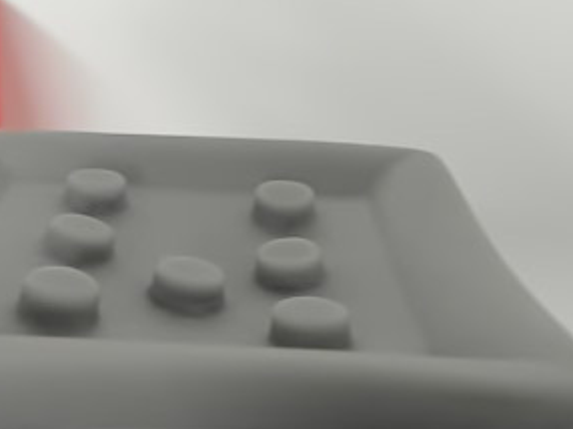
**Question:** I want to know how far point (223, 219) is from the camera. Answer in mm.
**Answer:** 93 mm

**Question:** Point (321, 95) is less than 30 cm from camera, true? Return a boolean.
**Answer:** true

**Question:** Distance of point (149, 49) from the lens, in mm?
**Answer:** 247 mm

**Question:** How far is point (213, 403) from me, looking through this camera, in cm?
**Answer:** 6.9 cm

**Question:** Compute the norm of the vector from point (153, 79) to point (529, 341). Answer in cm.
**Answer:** 18.6 cm

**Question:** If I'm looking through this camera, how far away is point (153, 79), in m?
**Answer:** 0.249 m

